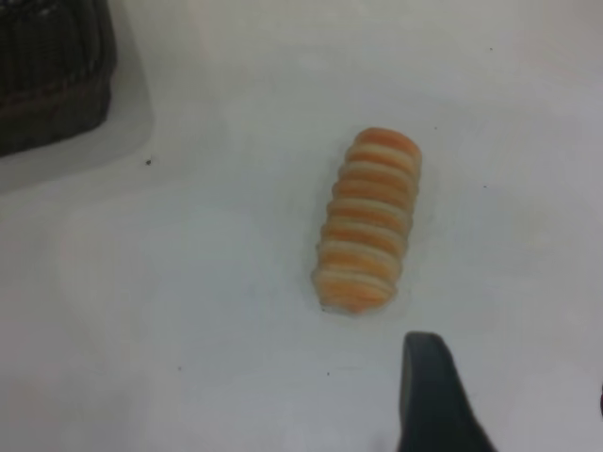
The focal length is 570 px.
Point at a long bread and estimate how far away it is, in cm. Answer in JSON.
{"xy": [366, 221], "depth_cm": 40.7}
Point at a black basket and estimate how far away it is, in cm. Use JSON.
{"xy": [52, 71], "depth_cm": 45.5}
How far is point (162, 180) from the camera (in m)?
0.469
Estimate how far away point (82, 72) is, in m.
0.434
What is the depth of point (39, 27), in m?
0.439
